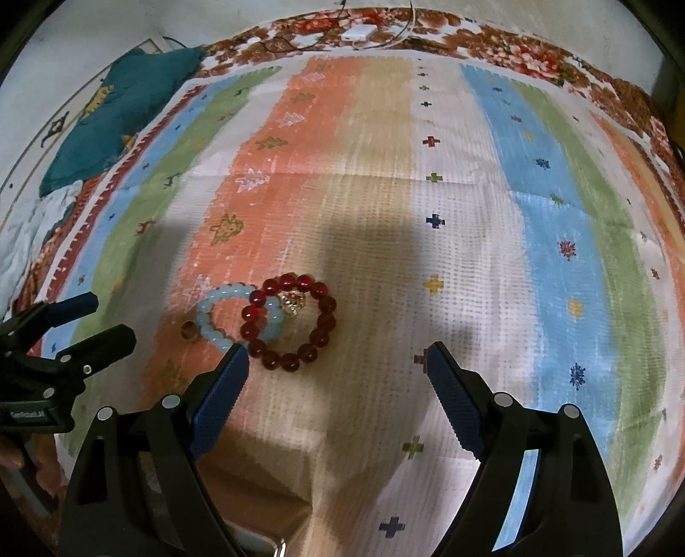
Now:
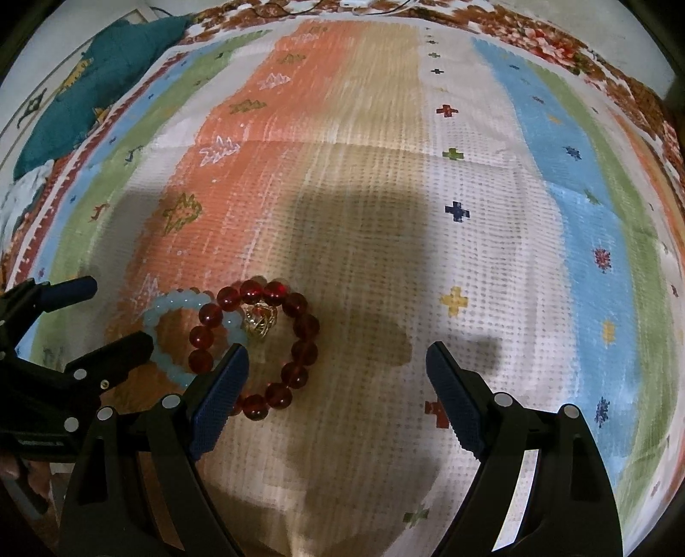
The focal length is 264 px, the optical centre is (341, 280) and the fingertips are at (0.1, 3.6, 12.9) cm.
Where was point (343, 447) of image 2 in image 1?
[355, 390]
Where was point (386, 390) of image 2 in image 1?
[385, 346]
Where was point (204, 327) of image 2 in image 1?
[253, 306]
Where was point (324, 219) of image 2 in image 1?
[338, 231]
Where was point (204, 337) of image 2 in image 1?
[253, 313]
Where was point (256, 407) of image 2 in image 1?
[291, 361]
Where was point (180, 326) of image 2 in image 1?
[230, 310]
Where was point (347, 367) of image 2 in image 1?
[356, 331]
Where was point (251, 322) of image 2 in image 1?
[287, 304]
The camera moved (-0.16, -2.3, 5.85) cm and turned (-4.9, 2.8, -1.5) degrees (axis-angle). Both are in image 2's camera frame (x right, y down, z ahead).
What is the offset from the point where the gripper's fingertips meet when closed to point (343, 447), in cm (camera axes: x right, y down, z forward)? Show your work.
Same point in image 1: (355, 390)
Lens distortion: too large to triangulate
Depth by eye ≈ 11.0 cm
Right of the camera ≈ 0.1 cm
Down from the camera ≈ 8.2 cm
From the fingertips = (right, down, depth) - fingertips = (0.1, 8.2, 11.0) - (0.1, 3.6, 12.9) = (0.0, 4.6, -1.9) cm
Between the fingers? no
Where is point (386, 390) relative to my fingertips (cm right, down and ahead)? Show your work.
Same point in image 1: (385, 346)
Lens distortion: small
With the camera's turn undone = (385, 346) rotated by (4.9, -2.8, 1.5) degrees = (370, 323)
Shift in y = 323 - 390 = -67 px
Pixels from centre = 323 - 280 = 43 px
Depth = (focal length * move down - pixels from centre * move ahead) / shift = (264 * (-2.3) - 43 * 5.85) / (-67) = (-607.2 - 251.55) / (-67) = -858.75 / (-67) = 12.8 cm
Right of the camera ≈ 2.3 cm
Down from the camera ≈ 5.7 cm
From the fingertips = (right, down, depth) - fingertips = (2.3, 5.7, 12.8) - (0.1, 3.6, 12.9) = (2.2, 2.1, -0.1) cm
Between the fingers? no
